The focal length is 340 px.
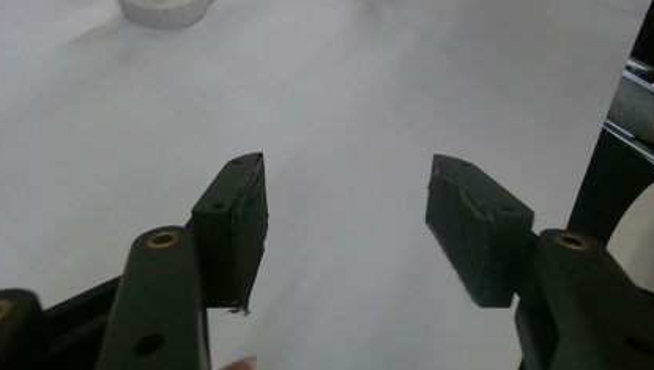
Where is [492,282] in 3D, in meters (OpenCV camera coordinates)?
(0.039, 0.023, 0.081)

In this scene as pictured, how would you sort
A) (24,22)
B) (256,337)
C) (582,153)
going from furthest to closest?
(582,153) → (24,22) → (256,337)

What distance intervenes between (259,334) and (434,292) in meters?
0.09

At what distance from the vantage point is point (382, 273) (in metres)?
0.18

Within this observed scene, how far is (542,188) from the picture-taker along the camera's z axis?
226 millimetres

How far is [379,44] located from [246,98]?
0.11 m

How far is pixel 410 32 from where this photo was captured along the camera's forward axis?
269mm

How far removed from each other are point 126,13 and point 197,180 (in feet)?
0.44

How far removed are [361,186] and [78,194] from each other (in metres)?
0.15

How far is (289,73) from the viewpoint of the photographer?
0.23 meters

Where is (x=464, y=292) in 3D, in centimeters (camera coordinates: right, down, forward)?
(7.5, 5.9, 18.7)

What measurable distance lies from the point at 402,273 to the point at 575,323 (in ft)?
0.43

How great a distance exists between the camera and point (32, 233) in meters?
0.16

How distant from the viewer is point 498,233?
7.7 centimetres

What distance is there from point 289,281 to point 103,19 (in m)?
0.21

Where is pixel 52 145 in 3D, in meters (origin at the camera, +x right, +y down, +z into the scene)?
(-0.148, -0.021, 0.183)

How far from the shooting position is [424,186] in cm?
21.1

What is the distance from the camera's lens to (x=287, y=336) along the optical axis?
0.16 m

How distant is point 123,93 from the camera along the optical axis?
204mm

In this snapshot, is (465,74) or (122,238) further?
(465,74)

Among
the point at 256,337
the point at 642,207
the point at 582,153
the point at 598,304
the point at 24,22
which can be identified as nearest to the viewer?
the point at 598,304

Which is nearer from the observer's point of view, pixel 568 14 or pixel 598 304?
pixel 598 304

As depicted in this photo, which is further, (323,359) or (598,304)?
(323,359)
